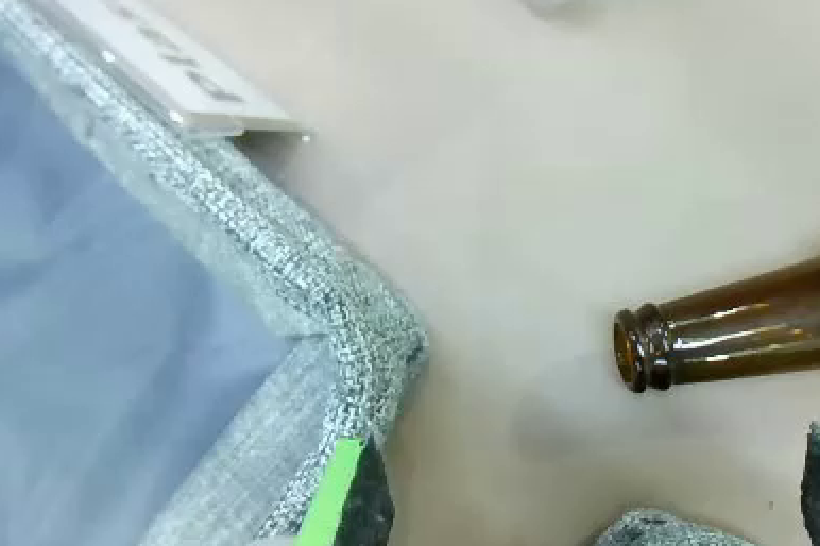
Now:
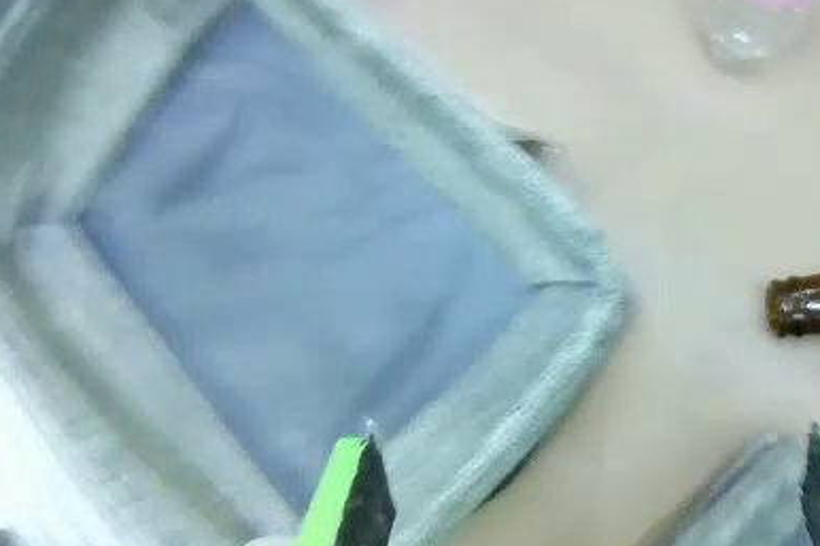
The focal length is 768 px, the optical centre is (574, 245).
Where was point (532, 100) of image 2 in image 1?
[279, 75]
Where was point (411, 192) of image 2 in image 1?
[122, 214]
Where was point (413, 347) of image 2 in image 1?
[142, 429]
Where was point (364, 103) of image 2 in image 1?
[61, 95]
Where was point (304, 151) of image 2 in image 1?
out of view
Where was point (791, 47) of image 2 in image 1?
out of view
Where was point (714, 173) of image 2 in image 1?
[533, 160]
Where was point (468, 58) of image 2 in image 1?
[197, 23]
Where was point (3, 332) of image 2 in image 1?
out of view
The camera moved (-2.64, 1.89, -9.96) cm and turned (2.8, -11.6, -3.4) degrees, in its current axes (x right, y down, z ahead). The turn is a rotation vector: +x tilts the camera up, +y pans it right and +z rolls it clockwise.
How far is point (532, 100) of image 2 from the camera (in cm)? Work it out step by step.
Match in image 1: (279, 75)
Lens distortion: too large to triangulate
Depth ~ 36.8 cm
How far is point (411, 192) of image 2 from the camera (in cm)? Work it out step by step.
Match in image 1: (122, 214)
Lens distortion: too large to triangulate
Depth ~ 35.5 cm
